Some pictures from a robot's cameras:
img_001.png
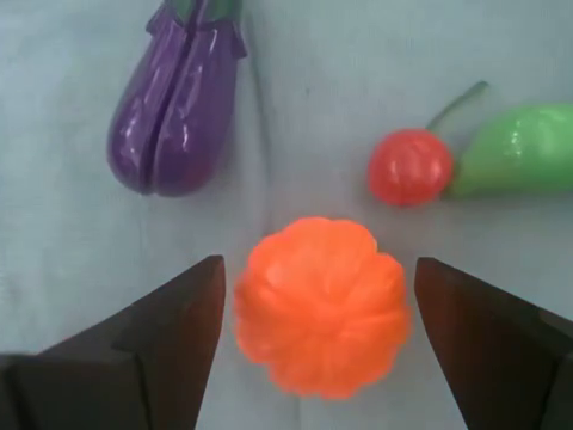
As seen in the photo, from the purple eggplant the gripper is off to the right.
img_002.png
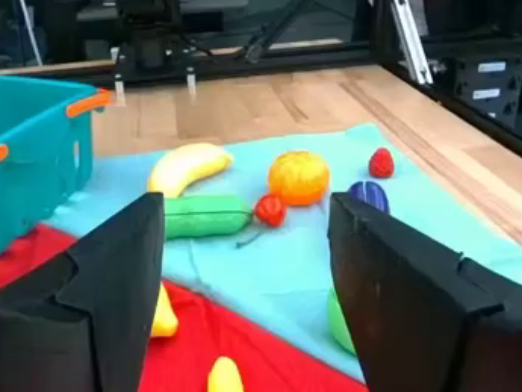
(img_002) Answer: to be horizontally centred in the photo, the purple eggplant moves left.
